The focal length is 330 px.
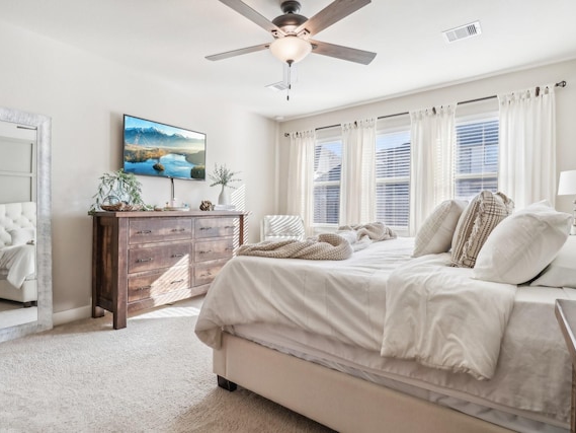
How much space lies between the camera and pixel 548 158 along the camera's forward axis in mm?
3373

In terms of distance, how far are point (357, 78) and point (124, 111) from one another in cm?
263

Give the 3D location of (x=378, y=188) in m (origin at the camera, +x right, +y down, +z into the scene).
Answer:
(1.27, -0.40, 4.62)

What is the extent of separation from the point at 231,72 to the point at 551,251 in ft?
11.1

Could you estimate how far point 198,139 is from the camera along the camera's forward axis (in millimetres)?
4197

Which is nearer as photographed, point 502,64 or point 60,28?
point 60,28

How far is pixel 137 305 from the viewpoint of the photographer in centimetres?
305

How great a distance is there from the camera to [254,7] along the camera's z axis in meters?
2.46

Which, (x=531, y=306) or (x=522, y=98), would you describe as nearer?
(x=531, y=306)

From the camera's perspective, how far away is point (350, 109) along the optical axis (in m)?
4.82

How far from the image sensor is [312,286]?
1.50 metres

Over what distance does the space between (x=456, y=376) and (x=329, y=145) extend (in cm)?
434

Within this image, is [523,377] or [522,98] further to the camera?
[522,98]

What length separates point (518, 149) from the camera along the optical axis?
11.6 feet

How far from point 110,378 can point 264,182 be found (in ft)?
12.4

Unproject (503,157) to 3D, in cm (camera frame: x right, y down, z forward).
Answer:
(241, -66, 365)

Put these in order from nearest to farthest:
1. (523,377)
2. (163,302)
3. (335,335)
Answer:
(523,377), (335,335), (163,302)

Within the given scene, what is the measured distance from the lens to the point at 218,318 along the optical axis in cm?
177

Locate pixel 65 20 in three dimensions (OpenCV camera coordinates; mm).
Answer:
(-1797, -1576, 2635)

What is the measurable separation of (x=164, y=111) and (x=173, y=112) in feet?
0.40

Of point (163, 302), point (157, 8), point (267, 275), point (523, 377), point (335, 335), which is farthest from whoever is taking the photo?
point (163, 302)

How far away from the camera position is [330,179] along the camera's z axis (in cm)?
512

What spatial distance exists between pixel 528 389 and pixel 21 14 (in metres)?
3.86
